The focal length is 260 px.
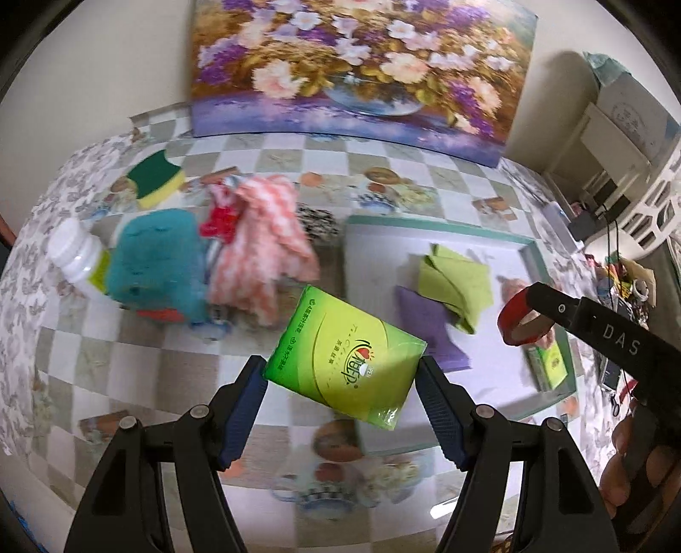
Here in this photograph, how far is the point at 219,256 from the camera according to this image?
217mm

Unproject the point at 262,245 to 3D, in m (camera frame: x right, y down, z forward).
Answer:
(-0.063, -0.038, 0.206)

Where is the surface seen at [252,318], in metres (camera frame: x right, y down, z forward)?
(-0.083, 0.025, 0.239)

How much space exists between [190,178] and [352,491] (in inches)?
16.93

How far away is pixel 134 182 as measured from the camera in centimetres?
26.5

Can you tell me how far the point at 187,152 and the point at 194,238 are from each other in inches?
11.17

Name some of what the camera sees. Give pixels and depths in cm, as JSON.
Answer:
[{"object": "checked tablecloth", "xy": [128, 362], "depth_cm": 19.6}, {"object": "green plastic-wrapped tissue pack", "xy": [347, 355], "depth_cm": 10.7}]

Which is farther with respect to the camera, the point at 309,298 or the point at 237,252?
the point at 237,252

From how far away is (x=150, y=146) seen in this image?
0.343m

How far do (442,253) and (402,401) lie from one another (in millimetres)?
230

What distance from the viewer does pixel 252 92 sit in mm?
314

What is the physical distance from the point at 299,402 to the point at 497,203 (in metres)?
0.425

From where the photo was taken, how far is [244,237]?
8.16 inches

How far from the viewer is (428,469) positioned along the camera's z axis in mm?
195

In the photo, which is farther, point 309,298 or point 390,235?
point 390,235

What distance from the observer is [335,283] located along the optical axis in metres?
0.266

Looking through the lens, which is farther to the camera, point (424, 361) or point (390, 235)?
point (390, 235)

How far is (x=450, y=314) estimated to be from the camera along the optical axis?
24.6cm
